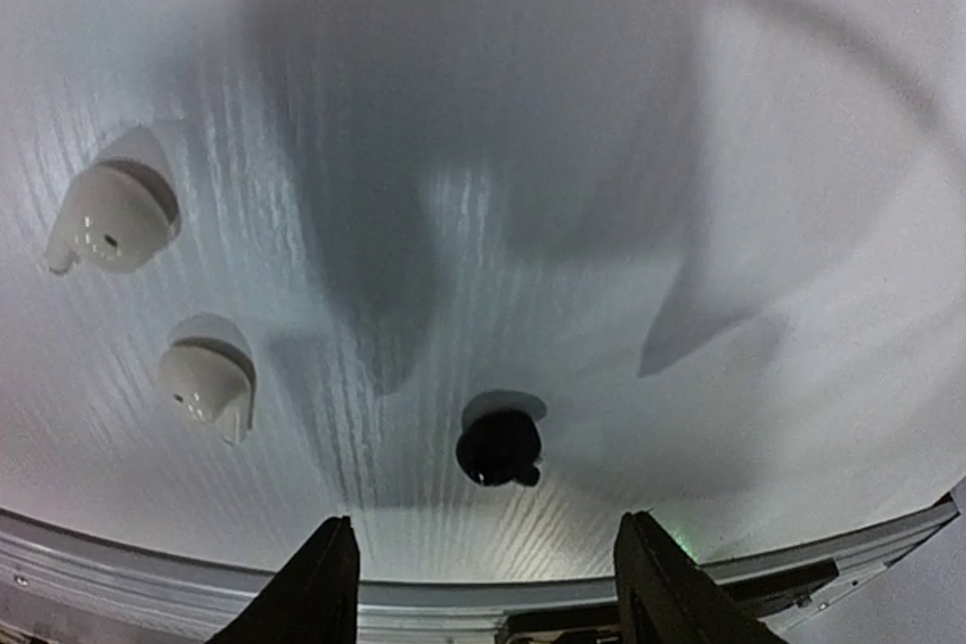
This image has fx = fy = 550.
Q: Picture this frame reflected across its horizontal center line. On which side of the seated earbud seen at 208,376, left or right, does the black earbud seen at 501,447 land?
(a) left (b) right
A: (b) right
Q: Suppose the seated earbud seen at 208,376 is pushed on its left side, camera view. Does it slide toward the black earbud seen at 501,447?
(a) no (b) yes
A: (b) yes
